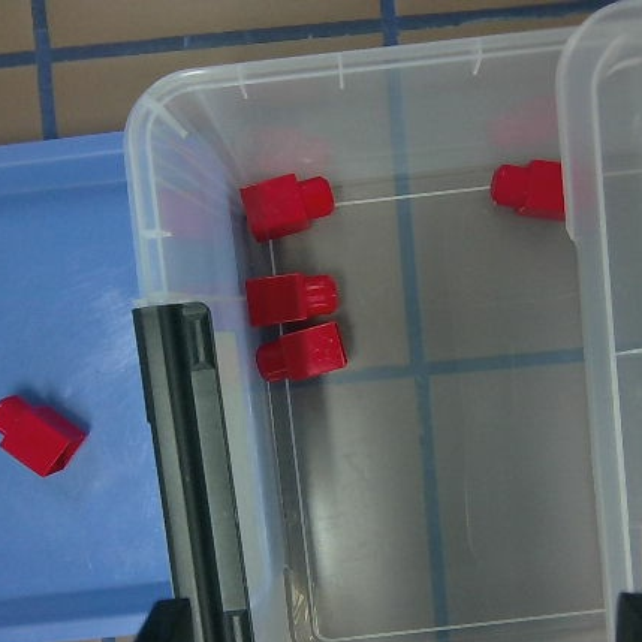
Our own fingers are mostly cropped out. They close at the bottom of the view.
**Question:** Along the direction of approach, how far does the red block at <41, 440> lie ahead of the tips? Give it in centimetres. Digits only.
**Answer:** 29.6

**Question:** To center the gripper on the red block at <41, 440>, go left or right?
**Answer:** left

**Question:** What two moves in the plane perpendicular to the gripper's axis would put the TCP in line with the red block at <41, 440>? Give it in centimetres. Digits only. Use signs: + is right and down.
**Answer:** [-21.7, 2.9]

